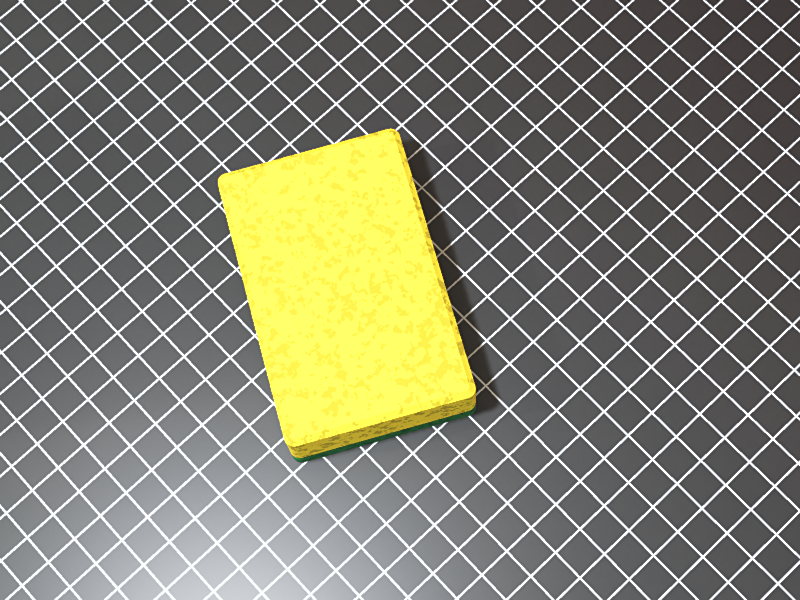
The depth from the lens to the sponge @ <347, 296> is 0.52 m.
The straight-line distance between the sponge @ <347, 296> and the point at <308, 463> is 0.06 m.
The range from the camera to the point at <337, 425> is 0.50 m.
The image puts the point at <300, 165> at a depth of 0.53 m.
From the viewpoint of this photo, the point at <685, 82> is 0.56 m away.
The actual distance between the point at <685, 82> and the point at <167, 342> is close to 0.20 m.
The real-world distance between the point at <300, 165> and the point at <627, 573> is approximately 0.17 m.
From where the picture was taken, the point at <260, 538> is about 0.52 m away.
